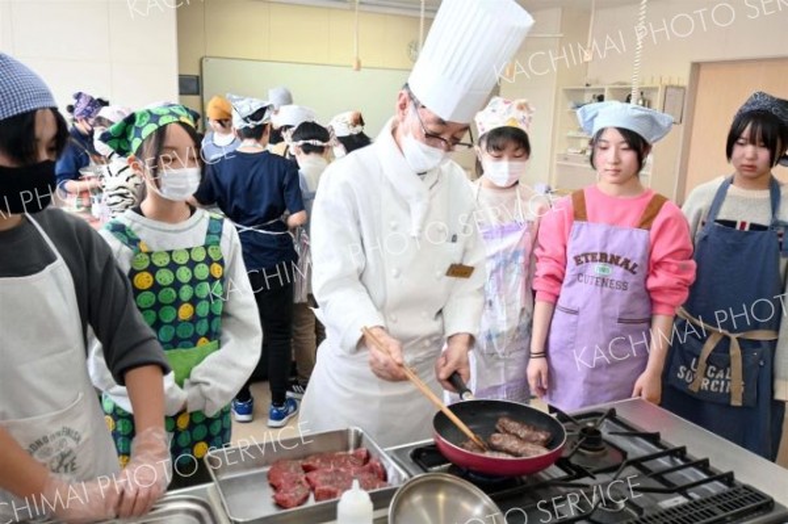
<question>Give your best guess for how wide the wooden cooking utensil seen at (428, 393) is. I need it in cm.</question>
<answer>1.4</answer>
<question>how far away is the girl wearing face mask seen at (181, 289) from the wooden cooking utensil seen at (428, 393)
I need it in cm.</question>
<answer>63.6</answer>
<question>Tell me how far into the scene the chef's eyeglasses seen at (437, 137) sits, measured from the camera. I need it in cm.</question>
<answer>188.4</answer>
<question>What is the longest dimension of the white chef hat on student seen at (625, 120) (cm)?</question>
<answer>23.2</answer>
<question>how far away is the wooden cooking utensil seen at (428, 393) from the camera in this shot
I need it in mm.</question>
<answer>1628</answer>
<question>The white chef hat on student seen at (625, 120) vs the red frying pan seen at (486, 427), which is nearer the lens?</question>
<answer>red frying pan</answer>
